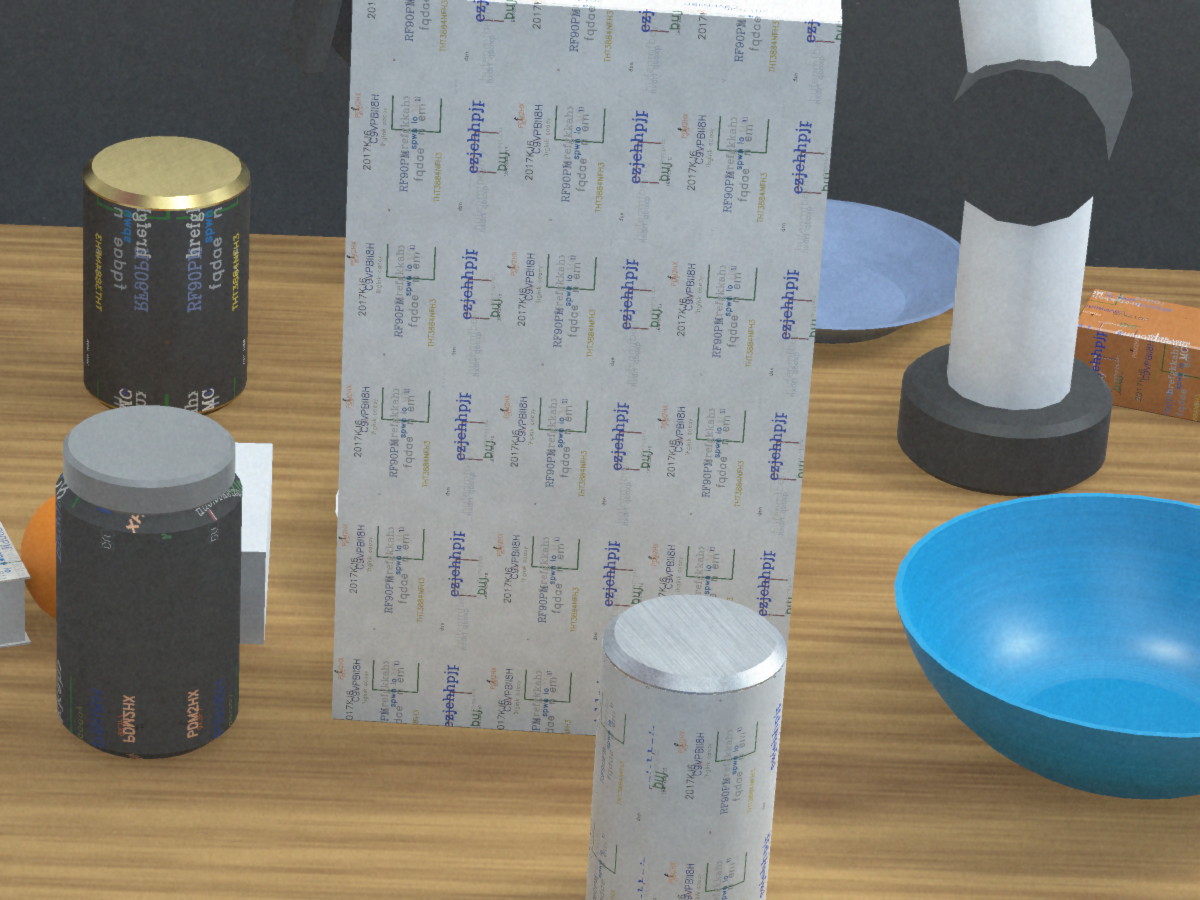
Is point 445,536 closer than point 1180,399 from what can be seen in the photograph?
Yes

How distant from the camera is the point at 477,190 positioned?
155.5 centimetres

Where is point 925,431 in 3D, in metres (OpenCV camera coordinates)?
(0.145, -0.008, 1.865)

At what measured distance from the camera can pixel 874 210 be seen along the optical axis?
2075 mm

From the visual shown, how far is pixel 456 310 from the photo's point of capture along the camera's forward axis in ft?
5.178

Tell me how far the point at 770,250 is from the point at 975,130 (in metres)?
0.257

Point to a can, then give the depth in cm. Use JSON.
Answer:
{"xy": [685, 752], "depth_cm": 148.0}

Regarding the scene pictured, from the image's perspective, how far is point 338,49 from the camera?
6.233 feet

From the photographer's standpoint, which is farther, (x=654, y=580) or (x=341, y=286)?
(x=341, y=286)

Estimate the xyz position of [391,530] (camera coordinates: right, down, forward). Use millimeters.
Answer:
(-81, 31, 1623)

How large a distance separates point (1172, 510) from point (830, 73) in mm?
305

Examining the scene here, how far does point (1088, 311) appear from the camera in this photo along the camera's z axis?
1948mm

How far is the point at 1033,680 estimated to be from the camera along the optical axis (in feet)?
5.611

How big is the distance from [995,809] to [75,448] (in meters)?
0.382

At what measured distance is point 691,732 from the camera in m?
1.476

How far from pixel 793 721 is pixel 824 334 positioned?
1.099 feet

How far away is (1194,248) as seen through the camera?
2.195 meters
